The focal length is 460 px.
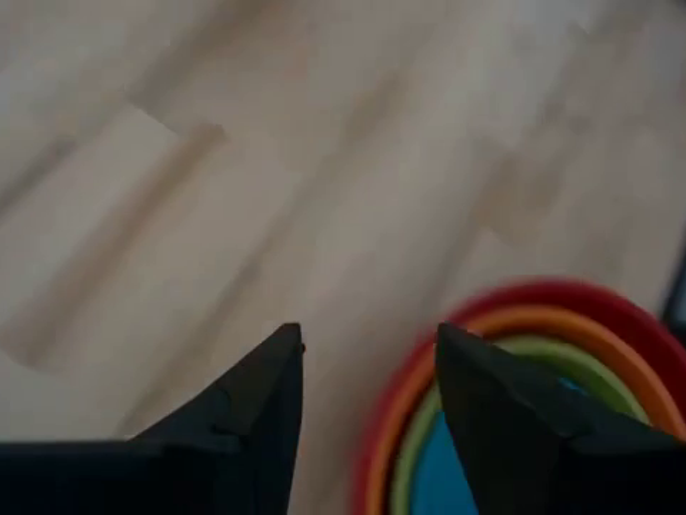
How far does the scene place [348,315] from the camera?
13.43 inches

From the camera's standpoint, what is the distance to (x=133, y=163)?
314 millimetres

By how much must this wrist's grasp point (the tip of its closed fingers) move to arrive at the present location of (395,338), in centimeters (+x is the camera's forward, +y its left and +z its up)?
(24.0, -3.1, -4.1)

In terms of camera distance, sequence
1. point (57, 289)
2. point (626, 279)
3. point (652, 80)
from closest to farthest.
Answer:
point (57, 289)
point (626, 279)
point (652, 80)

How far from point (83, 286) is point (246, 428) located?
27.5 cm

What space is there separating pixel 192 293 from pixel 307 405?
0.110 meters

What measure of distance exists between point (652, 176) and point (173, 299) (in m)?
0.475

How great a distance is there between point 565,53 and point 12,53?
1.581ft

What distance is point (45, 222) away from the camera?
288 millimetres

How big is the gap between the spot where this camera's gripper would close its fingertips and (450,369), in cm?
2.1

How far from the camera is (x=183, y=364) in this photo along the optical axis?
298 millimetres

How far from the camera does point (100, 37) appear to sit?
32.4 cm

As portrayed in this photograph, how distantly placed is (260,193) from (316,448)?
0.603 ft

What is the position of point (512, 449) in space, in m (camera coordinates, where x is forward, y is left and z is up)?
(0.070, -0.026, -0.029)

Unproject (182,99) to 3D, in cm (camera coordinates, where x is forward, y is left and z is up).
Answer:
(33.4, 11.7, 11.5)

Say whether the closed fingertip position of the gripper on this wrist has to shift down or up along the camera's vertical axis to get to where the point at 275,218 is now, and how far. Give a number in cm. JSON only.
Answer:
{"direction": "up", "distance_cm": 4.9}

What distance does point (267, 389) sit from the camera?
0.229 feet

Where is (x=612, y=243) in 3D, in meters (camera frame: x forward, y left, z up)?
(0.440, -0.254, 0.013)

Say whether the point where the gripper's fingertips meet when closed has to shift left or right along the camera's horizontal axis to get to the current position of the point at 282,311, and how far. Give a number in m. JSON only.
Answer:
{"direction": "left", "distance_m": 0.051}

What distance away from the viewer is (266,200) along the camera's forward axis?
339mm

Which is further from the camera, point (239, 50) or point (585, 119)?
point (585, 119)

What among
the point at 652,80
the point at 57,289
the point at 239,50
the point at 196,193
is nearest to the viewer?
the point at 57,289

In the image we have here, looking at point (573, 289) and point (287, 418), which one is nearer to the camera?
point (287, 418)

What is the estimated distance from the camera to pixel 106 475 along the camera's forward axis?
3.4 centimetres

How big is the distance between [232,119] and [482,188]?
21.6 centimetres

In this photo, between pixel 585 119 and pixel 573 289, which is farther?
pixel 585 119

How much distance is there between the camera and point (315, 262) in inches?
13.42
